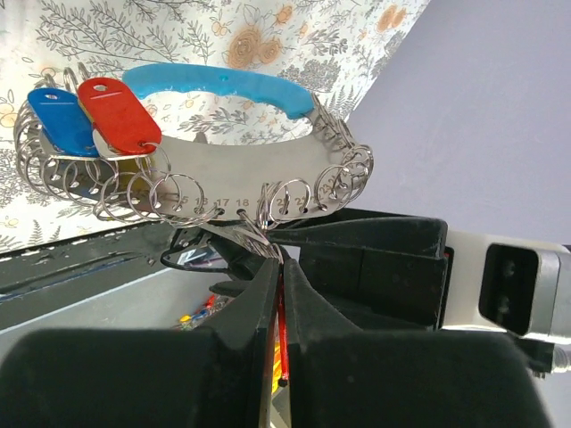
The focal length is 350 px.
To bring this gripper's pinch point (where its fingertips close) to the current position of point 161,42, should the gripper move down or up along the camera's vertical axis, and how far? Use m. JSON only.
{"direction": "up", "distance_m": 0.160}

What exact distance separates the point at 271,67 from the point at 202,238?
0.290 m

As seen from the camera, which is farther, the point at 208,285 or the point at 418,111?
the point at 208,285

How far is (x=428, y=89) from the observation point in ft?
2.191

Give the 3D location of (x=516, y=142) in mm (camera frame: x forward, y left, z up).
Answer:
(614, -409, 137)

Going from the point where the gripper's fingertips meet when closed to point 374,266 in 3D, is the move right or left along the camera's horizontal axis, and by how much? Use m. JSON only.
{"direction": "right", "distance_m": 0.057}

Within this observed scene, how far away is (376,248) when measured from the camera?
19.5cm

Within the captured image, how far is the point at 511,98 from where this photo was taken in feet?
1.981

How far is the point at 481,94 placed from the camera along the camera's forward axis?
0.625 metres

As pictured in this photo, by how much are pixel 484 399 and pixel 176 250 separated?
1.760 ft

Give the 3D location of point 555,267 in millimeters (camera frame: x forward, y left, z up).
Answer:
(155, -121, -22)

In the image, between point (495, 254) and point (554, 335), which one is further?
point (495, 254)

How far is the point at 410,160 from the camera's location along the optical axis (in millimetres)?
715

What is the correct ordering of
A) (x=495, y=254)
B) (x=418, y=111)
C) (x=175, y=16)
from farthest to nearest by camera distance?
1. (x=418, y=111)
2. (x=175, y=16)
3. (x=495, y=254)

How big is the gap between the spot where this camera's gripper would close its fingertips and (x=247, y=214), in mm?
28

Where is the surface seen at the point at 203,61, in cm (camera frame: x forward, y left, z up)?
(32.3, 7.8, 14.6)

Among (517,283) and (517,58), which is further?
(517,58)

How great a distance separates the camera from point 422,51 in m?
0.656

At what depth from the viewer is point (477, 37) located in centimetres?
60.8

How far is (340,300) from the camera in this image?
8.54 inches

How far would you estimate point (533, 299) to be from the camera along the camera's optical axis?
15.7cm

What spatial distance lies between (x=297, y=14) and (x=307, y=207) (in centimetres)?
29.4

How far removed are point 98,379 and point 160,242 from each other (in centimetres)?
48.8

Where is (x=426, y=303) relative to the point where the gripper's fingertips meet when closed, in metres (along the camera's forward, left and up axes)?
(0.045, -0.082, -0.029)

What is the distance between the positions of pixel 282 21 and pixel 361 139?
1.427 ft

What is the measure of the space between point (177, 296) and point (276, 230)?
0.570 metres

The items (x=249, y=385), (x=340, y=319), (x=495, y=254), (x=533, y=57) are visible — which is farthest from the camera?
(x=533, y=57)
